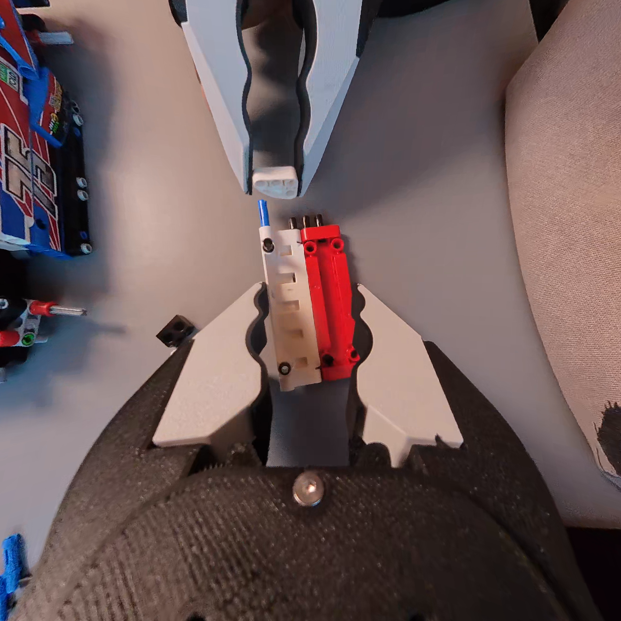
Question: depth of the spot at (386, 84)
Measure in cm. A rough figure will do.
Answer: Approximately 18 centimeters

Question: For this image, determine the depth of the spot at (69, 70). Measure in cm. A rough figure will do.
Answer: Approximately 16 centimeters

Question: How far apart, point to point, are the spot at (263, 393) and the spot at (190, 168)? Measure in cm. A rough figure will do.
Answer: Approximately 15 centimeters

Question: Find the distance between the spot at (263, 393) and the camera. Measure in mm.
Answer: Approximately 73 millimeters

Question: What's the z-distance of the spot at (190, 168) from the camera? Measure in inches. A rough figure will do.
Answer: Approximately 6 inches

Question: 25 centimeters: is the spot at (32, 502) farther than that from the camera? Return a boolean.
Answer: False

